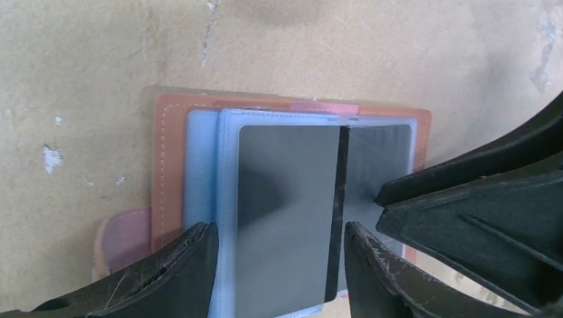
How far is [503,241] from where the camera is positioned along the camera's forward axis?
16.2 cm

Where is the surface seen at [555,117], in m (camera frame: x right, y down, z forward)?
(0.125, -0.019, 0.172)

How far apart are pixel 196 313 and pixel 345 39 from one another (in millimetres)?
140

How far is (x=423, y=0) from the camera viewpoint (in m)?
0.216

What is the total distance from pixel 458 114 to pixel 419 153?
0.158 ft

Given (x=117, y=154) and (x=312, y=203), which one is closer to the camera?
(x=117, y=154)

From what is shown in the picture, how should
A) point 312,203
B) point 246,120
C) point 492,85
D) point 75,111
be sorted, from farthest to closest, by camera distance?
point 492,85
point 312,203
point 246,120
point 75,111

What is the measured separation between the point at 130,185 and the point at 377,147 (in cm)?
11.9

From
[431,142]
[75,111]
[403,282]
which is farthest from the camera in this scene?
[431,142]

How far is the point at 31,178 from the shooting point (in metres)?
0.128

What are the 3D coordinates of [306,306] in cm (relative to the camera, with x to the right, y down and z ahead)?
(1.2, 7.0, 18.3)

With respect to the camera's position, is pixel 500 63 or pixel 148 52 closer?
pixel 148 52

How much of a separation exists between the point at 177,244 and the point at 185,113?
2.26 inches

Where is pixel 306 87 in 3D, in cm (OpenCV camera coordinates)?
(1.2, -3.3, 18.2)

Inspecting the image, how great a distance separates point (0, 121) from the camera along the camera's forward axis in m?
0.121

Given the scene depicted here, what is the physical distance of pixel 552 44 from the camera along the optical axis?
30.9 centimetres

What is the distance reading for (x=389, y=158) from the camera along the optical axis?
0.208 meters

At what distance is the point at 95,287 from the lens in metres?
0.084

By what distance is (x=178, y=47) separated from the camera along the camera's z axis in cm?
14.7

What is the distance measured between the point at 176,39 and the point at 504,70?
238 mm

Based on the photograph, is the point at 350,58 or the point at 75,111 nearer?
the point at 75,111

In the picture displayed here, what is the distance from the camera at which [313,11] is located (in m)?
0.177

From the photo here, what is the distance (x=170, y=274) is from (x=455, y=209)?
0.125 meters
